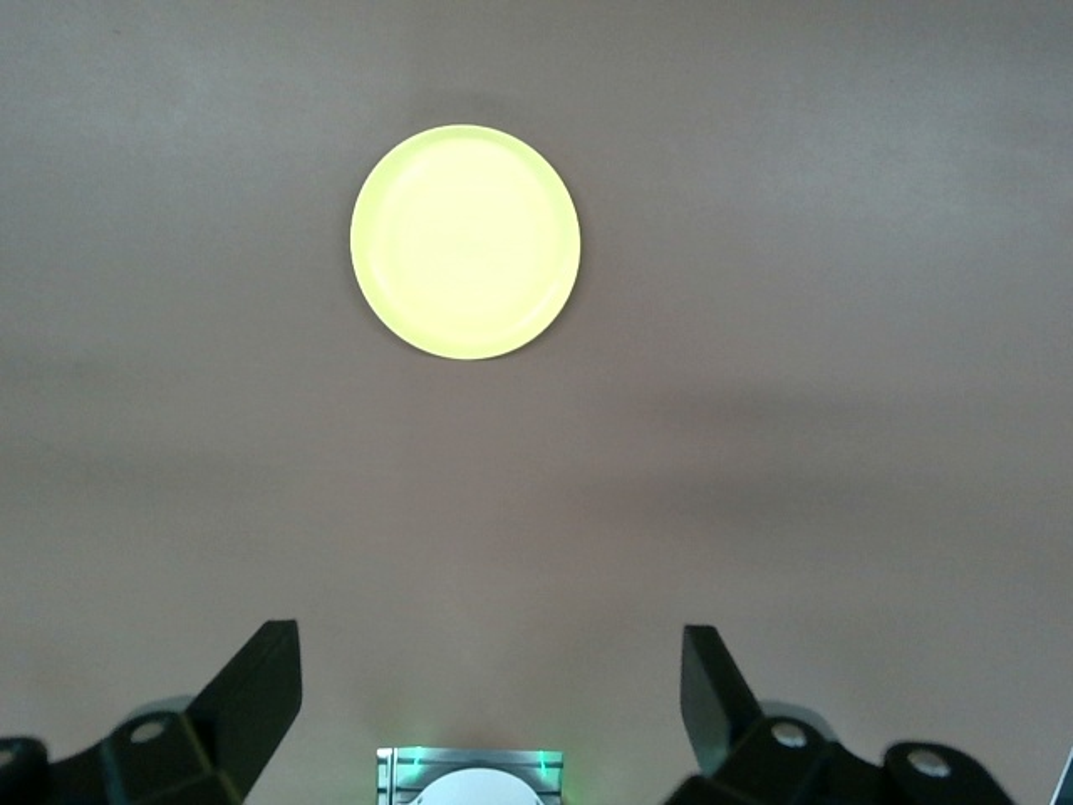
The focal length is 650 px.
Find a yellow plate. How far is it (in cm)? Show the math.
Position in the image: (463, 240)
Endpoints: (382, 159), (549, 326)
Span in the image = √((549 − 382)² + (326 − 159)²) = 236 px
Real span ≈ 18.7 cm
Distance = focal length × real span ÷ span in the image = 650 × 18.7 ÷ 236 = 51.5 cm
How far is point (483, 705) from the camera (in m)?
0.665
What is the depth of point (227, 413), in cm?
56.7
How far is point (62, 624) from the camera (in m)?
0.613
